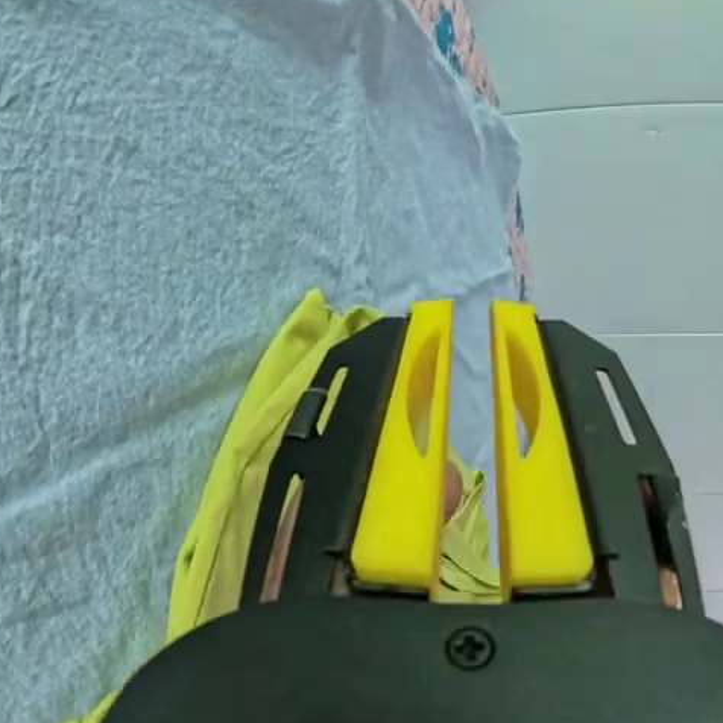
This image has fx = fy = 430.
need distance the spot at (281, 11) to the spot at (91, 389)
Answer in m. Around 0.300 m.
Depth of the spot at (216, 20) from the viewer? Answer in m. Around 0.232 m.
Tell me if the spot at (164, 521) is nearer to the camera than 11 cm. No.
